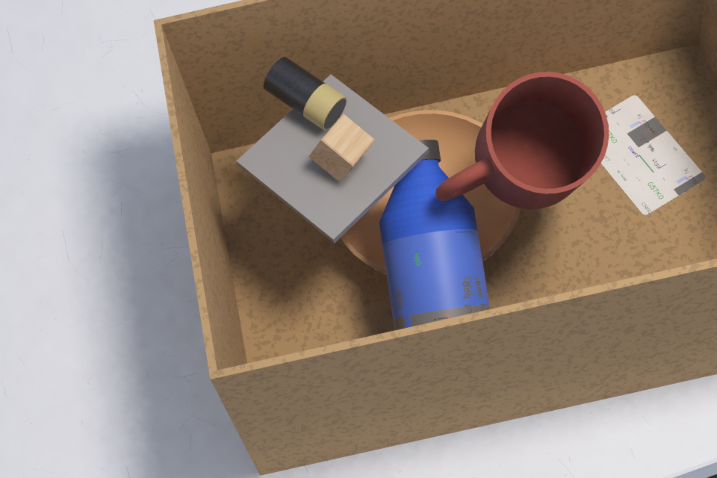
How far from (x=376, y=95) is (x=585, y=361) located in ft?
0.898

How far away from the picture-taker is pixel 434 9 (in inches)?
43.24

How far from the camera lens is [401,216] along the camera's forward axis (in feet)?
3.421

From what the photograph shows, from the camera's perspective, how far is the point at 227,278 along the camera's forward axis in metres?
1.114

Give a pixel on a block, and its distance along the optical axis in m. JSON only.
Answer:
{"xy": [341, 148], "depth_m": 1.019}

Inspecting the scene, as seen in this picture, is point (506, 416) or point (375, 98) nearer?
point (506, 416)

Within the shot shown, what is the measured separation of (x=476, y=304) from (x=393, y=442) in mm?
115

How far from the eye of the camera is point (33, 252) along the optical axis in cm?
118.5

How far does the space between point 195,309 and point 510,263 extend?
225 millimetres

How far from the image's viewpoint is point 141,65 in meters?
1.251

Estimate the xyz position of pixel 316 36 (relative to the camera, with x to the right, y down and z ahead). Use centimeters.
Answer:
(-2.9, -13.7, 110.0)

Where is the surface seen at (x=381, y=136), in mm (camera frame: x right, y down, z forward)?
(15, -67, 1059)

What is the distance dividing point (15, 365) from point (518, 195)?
38.5cm

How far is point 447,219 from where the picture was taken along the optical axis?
1039mm

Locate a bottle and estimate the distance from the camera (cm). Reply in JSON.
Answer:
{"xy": [431, 249], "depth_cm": 103.4}

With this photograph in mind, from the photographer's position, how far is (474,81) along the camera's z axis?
3.891 feet

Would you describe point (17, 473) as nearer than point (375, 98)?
Yes

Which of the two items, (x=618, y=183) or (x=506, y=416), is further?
(x=618, y=183)

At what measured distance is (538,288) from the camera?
1122mm
